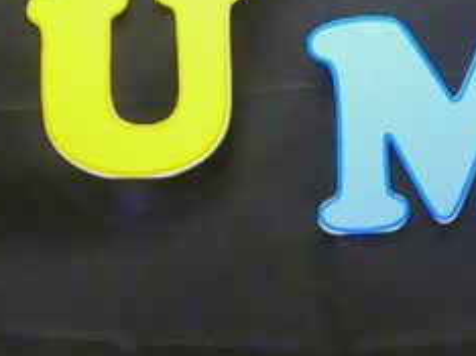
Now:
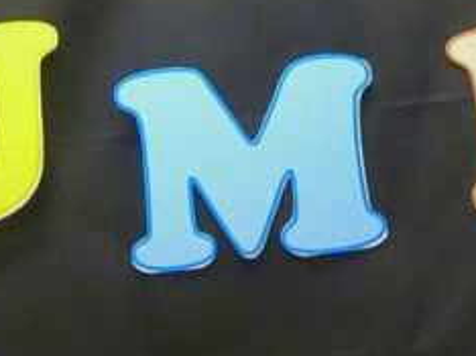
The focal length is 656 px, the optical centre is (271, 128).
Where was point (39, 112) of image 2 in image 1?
[228, 61]
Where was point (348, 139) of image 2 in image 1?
out of view
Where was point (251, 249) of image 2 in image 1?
[446, 213]
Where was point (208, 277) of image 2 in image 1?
[398, 242]
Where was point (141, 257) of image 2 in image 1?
[328, 217]
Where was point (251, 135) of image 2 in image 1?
[453, 90]
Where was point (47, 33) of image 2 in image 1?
out of view
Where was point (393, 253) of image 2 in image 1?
out of view
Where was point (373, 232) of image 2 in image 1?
out of view
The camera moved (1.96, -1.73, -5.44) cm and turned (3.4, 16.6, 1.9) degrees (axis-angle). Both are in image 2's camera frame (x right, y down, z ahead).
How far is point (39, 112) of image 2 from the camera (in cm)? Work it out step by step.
Match in image 1: (228, 61)
Lens distortion: too large to triangulate
Estimated depth ≈ 89.5 cm
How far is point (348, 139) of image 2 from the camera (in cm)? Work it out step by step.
Match in image 1: out of view, so can't triangulate
Estimated depth ≈ 91.6 cm
